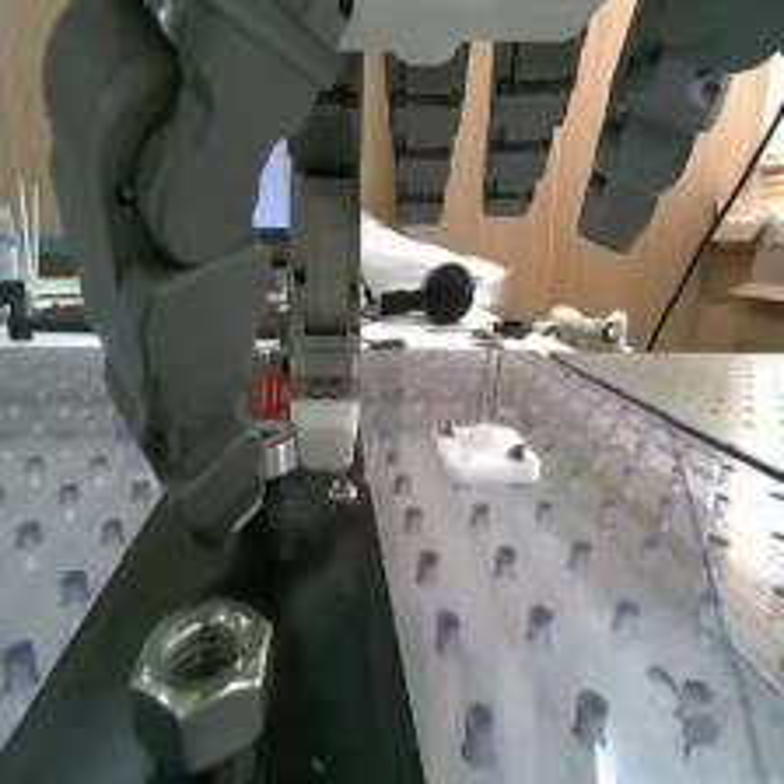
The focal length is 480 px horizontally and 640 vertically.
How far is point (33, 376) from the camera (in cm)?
30.4
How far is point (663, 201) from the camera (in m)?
2.738
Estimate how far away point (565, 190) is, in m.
2.607
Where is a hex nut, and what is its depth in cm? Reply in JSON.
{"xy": [204, 705], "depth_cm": 6.4}
